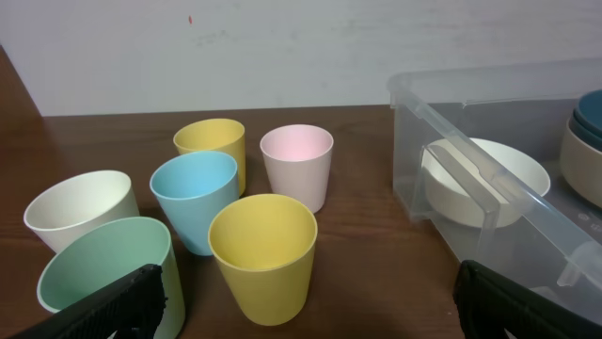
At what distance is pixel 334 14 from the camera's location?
50.0 centimetres

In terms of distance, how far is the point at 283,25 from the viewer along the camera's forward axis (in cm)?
51.0

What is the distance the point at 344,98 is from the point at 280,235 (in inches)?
15.51

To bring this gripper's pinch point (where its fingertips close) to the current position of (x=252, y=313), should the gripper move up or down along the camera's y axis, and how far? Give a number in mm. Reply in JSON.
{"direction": "down", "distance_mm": 74}

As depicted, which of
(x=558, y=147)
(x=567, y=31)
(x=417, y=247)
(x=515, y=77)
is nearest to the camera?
(x=417, y=247)

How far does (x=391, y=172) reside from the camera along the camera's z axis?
0.41 meters

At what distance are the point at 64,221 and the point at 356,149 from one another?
1.178 feet

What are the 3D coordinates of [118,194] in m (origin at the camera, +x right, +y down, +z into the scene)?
(-0.171, 0.022, 0.282)

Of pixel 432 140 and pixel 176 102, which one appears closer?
pixel 432 140

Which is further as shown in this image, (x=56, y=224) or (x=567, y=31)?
(x=567, y=31)

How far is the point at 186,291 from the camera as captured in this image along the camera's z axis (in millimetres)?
270

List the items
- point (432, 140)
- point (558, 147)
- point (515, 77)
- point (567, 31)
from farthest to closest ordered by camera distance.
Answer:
point (567, 31)
point (558, 147)
point (515, 77)
point (432, 140)

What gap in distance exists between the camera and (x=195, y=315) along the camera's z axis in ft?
0.82

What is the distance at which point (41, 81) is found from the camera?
1.847ft

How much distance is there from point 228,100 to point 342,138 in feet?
0.80

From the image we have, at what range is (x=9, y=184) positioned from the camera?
416 mm

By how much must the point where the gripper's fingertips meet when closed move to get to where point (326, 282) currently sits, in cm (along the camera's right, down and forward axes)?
(2.2, 6.7, 17.8)

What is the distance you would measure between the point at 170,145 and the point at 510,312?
0.50 m

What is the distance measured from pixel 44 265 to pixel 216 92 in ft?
1.24

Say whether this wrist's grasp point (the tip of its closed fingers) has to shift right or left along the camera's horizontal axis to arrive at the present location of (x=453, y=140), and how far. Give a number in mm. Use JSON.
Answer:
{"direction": "right", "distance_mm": 109}

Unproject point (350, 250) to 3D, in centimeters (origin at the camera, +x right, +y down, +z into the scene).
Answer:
(4.7, 8.0, 30.3)

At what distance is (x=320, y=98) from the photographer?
1.915 feet

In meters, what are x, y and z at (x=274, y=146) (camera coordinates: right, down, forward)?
(-0.032, -0.027, 0.344)

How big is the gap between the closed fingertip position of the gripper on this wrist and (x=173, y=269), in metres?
0.16

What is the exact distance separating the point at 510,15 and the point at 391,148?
0.31m

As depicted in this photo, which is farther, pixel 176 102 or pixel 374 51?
pixel 176 102

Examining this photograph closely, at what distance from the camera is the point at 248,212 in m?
0.24
